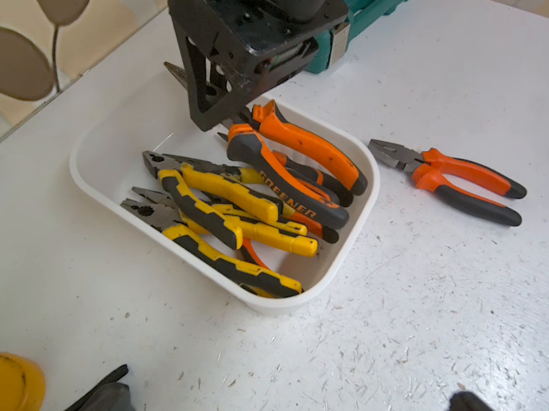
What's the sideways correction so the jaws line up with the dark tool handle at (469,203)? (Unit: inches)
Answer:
right by 6.8
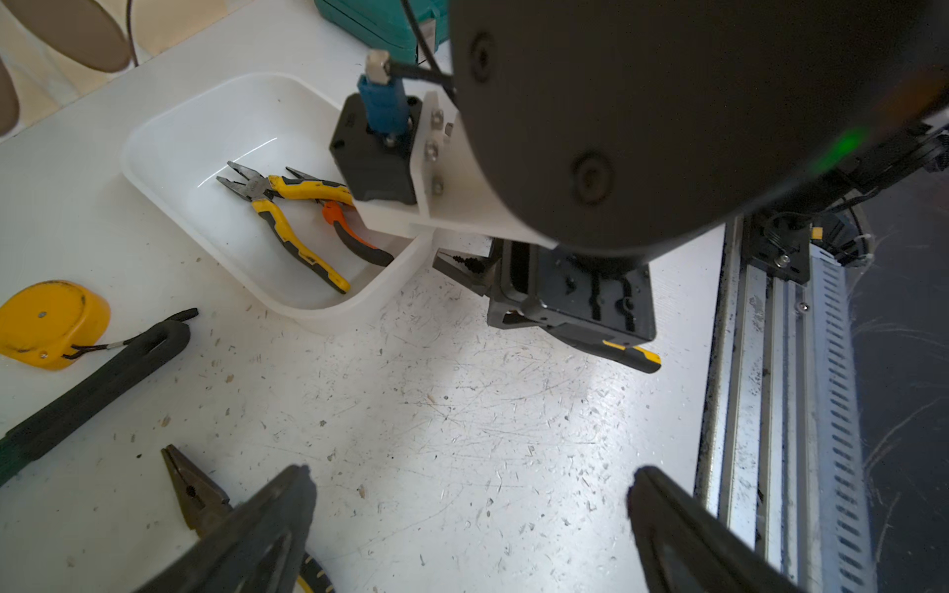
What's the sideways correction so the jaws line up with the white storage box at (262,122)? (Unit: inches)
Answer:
left by 8.7
